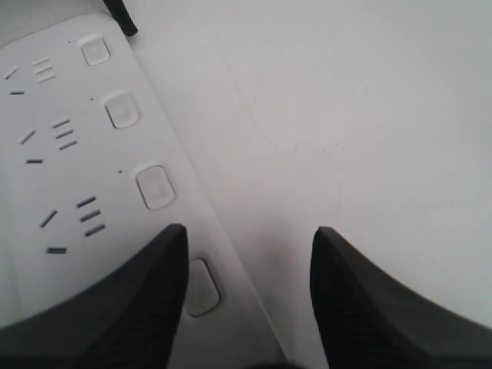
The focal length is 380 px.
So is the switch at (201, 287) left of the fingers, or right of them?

Left.

